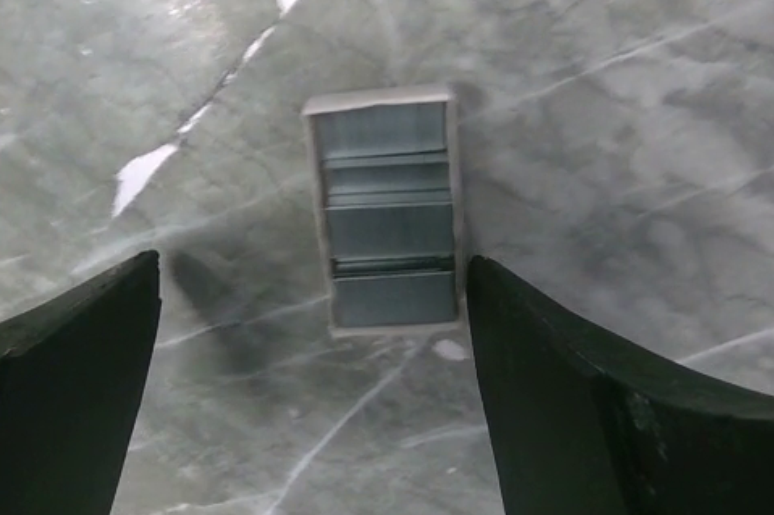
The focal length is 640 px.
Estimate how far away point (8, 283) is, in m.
0.166
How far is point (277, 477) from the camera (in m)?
0.179
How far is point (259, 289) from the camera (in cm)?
15.9
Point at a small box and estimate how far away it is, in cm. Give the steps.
Position in the image: (380, 144)
Edges: (378, 91), (398, 332)
Apparent span = √((398 − 378)² + (332 − 91)²) = 242 px
Actual span ≈ 5.5 cm
Distance from the camera = focal length × actual span ÷ apparent span = 640 × 5.5 ÷ 242 = 14.5 cm
